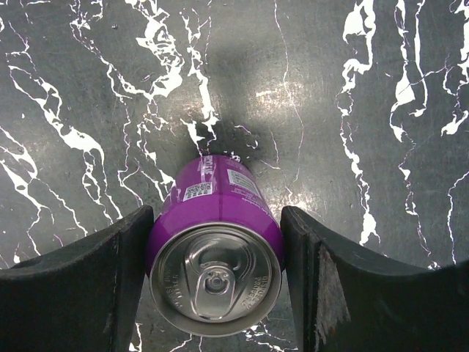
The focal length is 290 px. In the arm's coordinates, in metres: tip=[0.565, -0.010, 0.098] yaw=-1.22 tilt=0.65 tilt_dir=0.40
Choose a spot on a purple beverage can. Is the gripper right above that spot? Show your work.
Purple beverage can: at (215, 247)
Going straight down, the gripper lands at: (219, 211)
Offset right in the picture ≈ 0.000 m
Offset up in the picture ≈ -0.002 m
Picture right, in the arm's axes = (cos(yaw), sin(yaw)) = (cos(-1.22), sin(-1.22)) = (0.344, -0.939)
Picture up, in the arm's axes = (-sin(yaw), cos(yaw)) = (0.939, 0.344)
Move = offset right × picture right + offset up × picture up = 0.000 × (0.344, -0.939) + (-0.002) × (0.939, 0.344) = (-0.002, -0.001) m
New position = tip + move = (0.565, -0.010) + (-0.002, -0.001) = (0.563, -0.011) m
Distance to move = √((-0.002)² + (-0.001)²) = 0.002 m
Lined up (within 0.02 m)? 0.002 < 0.02, so yes
